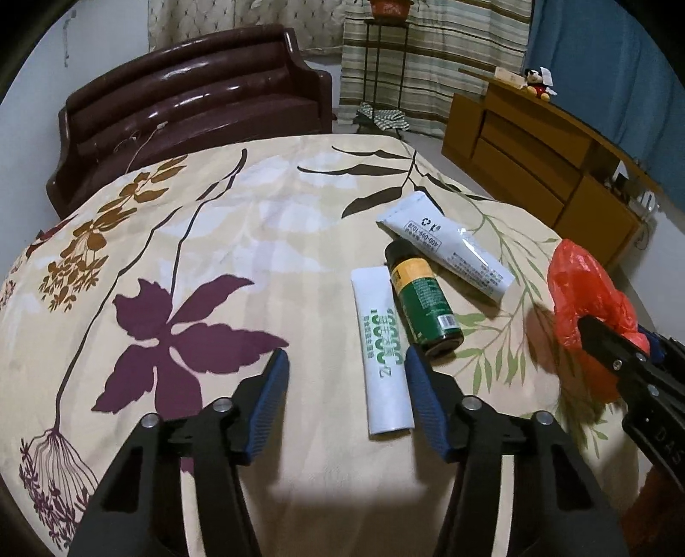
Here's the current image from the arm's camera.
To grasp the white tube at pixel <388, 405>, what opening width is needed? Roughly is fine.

2 cm

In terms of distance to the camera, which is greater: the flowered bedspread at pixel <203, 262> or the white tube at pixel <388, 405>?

the flowered bedspread

